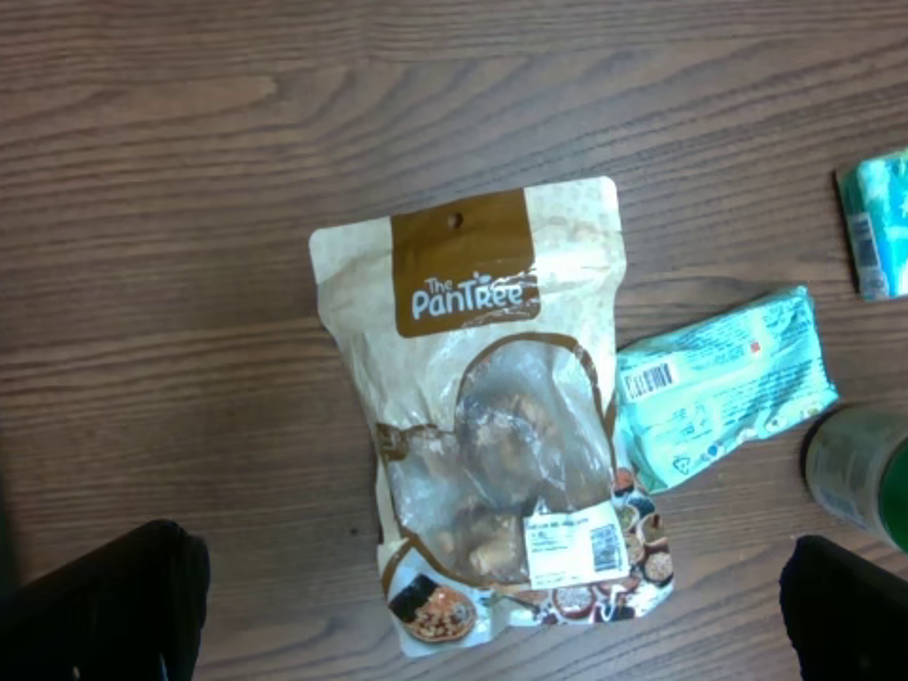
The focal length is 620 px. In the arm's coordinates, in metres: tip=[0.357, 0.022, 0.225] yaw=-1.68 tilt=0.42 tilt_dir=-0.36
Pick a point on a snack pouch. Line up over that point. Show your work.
Snack pouch: pixel (466, 286)
Spot straight below the gripper: (443, 391)
Offset right in the picture ≈ 0.010 m
Offset up in the picture ≈ 0.049 m
Picture right, in the arm's axes = (cos(yaw), sin(yaw)) = (cos(-1.68), sin(-1.68)) = (-0.109, -0.994)
Picture up, in the arm's axes = (-sin(yaw), cos(yaw)) = (0.994, -0.109)
Move = offset right × picture right + offset up × picture up = 0.010 × (-0.109, -0.994) + 0.049 × (0.994, -0.109) = (0.048, -0.015) m
Goal = tip + move = (0.357, 0.022) + (0.048, -0.015) = (0.405, 0.007) m
Distance to move = √(0.048² + (-0.015)²) = 0.050 m
Already lined up (within 0.02 m)? 0.050 ≥ 0.02, so no
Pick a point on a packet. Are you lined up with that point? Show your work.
Packet: pixel (723, 381)
Spot straight below the gripper: (443, 391)
Offset right in the picture ≈ 0.145 m
Offset up in the picture ≈ 0.004 m
Picture right, in the arm's axes = (cos(yaw), sin(yaw)) = (cos(-1.68), sin(-1.68)) = (-0.109, -0.994)
Picture up, in the arm's axes = (-sin(yaw), cos(yaw)) = (0.994, -0.109)
Move = offset right × picture right + offset up × picture up = 0.145 × (-0.109, -0.994) + 0.004 × (0.994, -0.109) = (-0.012, -0.145) m
Goal = tip + move = (0.357, 0.022) + (-0.012, -0.145) = (0.345, -0.123) m
Distance to move = √((-0.012)² + (-0.145)²) = 0.145 m
Lined up (within 0.02 m)? 0.145 ≥ 0.02, so no
